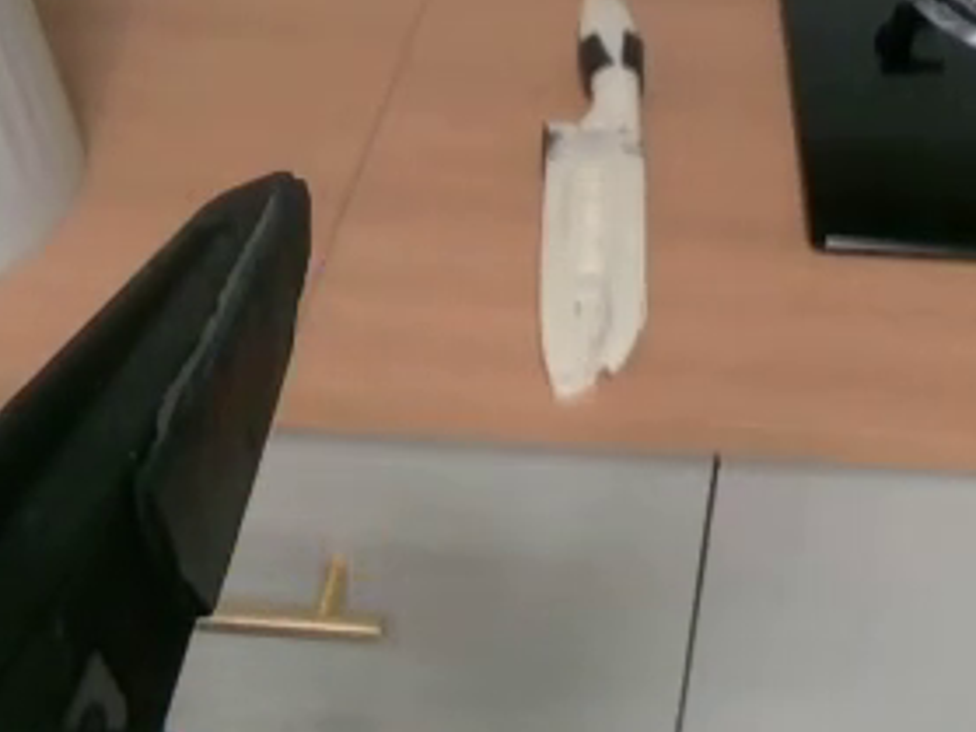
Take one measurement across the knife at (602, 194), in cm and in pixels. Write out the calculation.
True span ≈ 4.2 cm
Edges: (543, 194), (645, 194)
Apparent span = 645 − 543 = 102 px
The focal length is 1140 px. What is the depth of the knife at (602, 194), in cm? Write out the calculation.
Depth = focal length × true span / apparent span = 1140 × 4.2 / 102 = 46.9 cm
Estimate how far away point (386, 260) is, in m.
0.455
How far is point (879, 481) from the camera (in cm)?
43.0
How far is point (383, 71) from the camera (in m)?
0.559
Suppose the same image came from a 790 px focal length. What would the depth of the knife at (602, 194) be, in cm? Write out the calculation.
Depth = focal length × true span / apparent span = 790 × 4.2 / 102 = 32.5 cm
